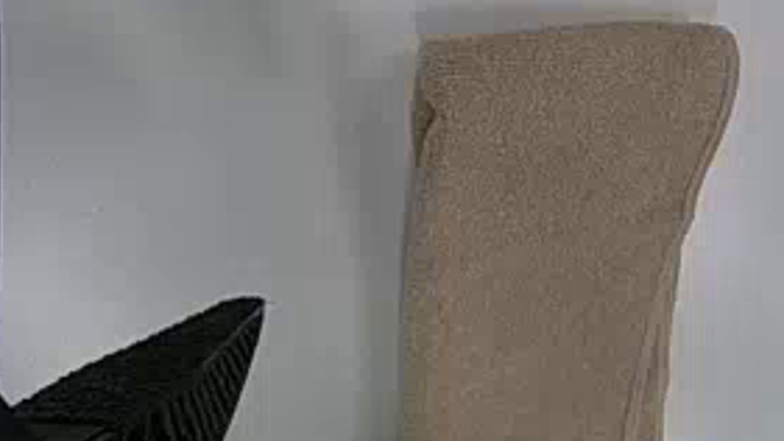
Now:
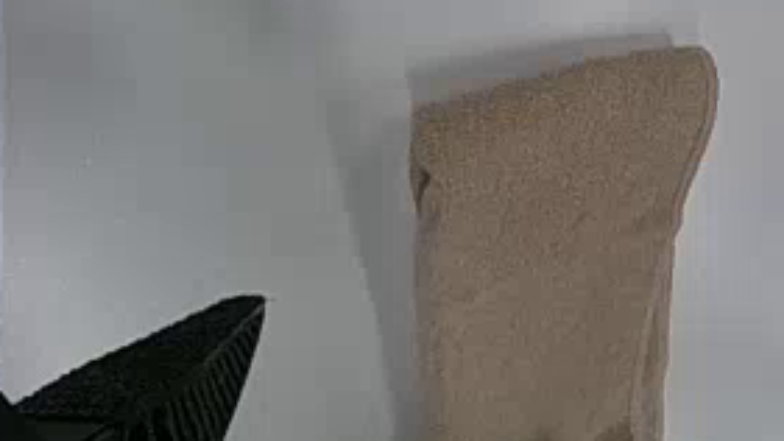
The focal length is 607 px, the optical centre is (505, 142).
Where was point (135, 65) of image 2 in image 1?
[113, 52]
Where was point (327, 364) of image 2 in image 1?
[332, 371]
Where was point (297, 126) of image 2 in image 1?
[288, 116]
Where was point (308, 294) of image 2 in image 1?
[308, 296]
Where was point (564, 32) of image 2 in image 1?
[568, 12]
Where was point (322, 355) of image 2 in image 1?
[325, 362]
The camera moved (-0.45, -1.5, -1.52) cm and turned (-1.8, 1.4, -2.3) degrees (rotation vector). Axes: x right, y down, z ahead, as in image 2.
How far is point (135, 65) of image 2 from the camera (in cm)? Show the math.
Match in image 1: (113, 52)
Lens distortion: small
Without the rotation = (113, 52) rotated by (1.8, -1.4, 2.3) degrees = (94, 14)
Shift in y = 14 - 65 = -51 px
Pixels from centre = 14 - 142 = -128 px
Depth = (focal length * move down - pixels from centre * move ahead) / shift = (607 * (-1.5) - (-128) * (-1.52)) / (-51) = (-910.5 - 194.56) / (-51) = -1105.06 / (-51) = 21.7 cm
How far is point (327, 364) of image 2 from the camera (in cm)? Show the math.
Match in image 1: (332, 371)
Lens distortion: small
Without the rotation = (332, 371) rotated by (1.8, -1.4, 2.3) degrees = (309, 344)
Shift in y = 344 - 364 = -20 px
Pixels from centre = 344 - 142 = 202 px
Depth = (focal length * move down - pixels from centre * move ahead) / shift = (607 * (-1.5) - 202 * (-1.52)) / (-20) = (-910.5 - (-307.04)) / (-20) = -603.46 / (-20) = 30.2 cm
